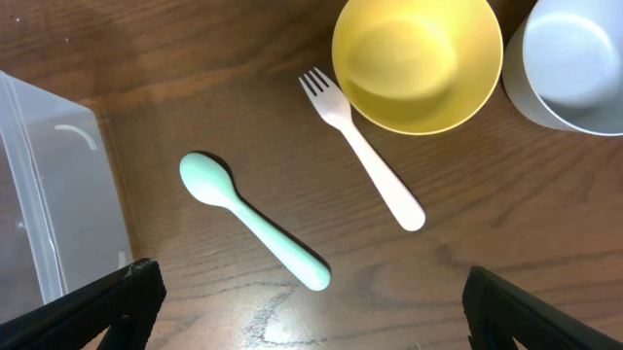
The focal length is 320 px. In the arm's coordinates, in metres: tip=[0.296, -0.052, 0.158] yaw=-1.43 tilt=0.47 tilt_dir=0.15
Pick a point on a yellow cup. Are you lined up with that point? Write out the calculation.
Yellow cup: pixel (419, 49)
Going straight down, the gripper lands at: (310, 224)
Error right in the image ≈ 0.089 m
Error up in the image ≈ 0.147 m
Image right, in the arm's axes = (cos(yaw), sin(yaw)) = (cos(-1.43), sin(-1.43)) = (0.140, -0.990)
Image up, in the arm's axes = (-sin(yaw), cos(yaw)) = (0.990, 0.140)
Move = error right * image right + error up * image up = 0.089 * (0.140, -0.990) + 0.147 * (0.990, 0.140) = (0.158, -0.068) m
Goal = tip + move = (0.296, -0.052) + (0.158, -0.068) = (0.454, -0.120) m
Distance to move = sqrt(0.158^2 + (-0.068)^2) = 0.172 m
Lined up (within 0.02 m)? 0.172 >= 0.02, so no
